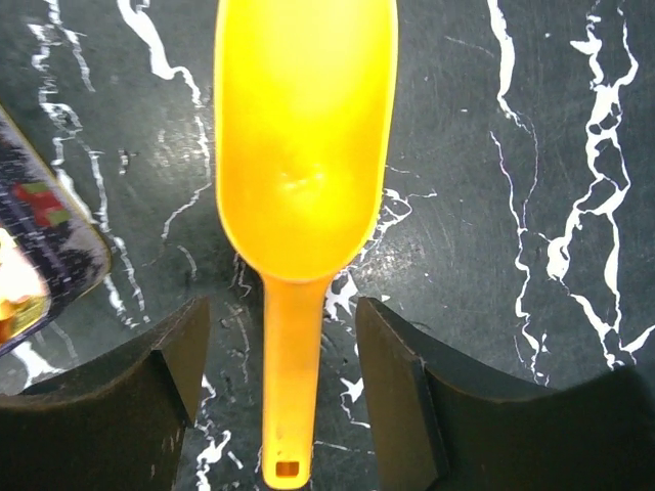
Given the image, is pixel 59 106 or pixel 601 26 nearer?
pixel 59 106

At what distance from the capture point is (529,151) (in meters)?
0.209

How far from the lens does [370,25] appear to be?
0.428ft

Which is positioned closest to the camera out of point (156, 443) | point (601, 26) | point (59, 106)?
point (156, 443)

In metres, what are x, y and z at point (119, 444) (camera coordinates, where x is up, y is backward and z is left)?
(-0.032, -0.068, 0.033)

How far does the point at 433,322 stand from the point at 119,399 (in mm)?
174

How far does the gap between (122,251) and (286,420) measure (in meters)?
0.105

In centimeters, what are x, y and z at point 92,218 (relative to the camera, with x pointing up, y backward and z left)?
(1.2, -18.9, 10.5)

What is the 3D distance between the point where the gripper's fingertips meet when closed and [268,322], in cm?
2.9

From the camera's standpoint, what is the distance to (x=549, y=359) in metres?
0.233

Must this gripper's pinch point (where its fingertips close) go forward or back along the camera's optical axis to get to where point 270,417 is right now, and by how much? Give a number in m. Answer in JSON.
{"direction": "forward", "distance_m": 0.041}

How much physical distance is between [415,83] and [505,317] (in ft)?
0.393

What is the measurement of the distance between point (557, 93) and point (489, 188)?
5.0 cm

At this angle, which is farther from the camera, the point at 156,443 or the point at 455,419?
the point at 156,443

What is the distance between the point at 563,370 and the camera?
0.235 m

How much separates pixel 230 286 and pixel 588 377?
0.622 feet

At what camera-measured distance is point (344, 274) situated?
0.687ft

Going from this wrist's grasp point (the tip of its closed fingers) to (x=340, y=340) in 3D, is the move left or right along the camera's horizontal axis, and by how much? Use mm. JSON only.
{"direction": "right", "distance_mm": 21}

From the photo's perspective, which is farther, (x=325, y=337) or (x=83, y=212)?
(x=325, y=337)

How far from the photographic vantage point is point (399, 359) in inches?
3.68

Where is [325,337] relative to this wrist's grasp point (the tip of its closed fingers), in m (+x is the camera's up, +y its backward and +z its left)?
(-0.024, -0.066, -0.014)

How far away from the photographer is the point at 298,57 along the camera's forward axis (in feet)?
0.423

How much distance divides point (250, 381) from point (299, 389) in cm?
4.0

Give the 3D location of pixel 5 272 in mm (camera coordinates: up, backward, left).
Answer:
(-11, -170, 132)

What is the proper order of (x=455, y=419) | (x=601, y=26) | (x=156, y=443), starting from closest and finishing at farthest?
(x=455, y=419) → (x=156, y=443) → (x=601, y=26)

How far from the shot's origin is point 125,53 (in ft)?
0.583

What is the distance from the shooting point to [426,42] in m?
0.194
